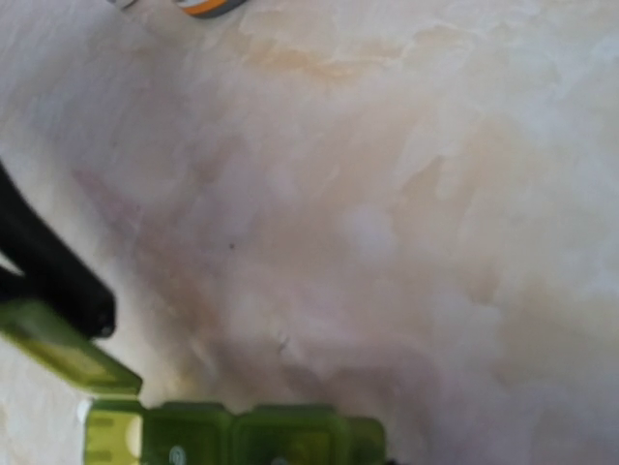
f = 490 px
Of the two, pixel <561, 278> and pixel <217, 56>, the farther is pixel <217, 56>.
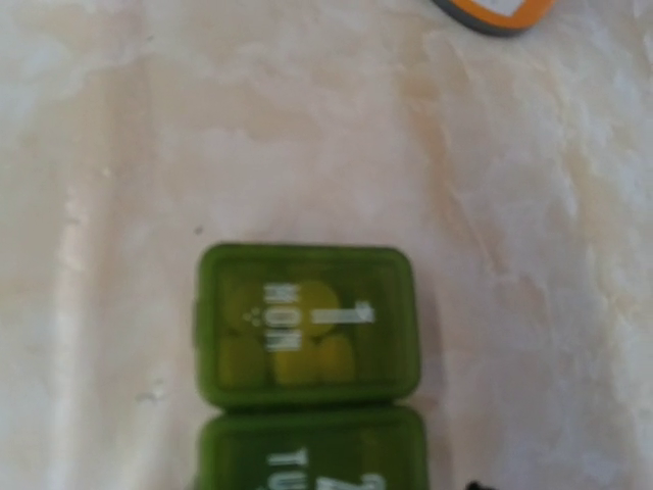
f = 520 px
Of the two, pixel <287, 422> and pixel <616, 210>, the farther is pixel <616, 210>.
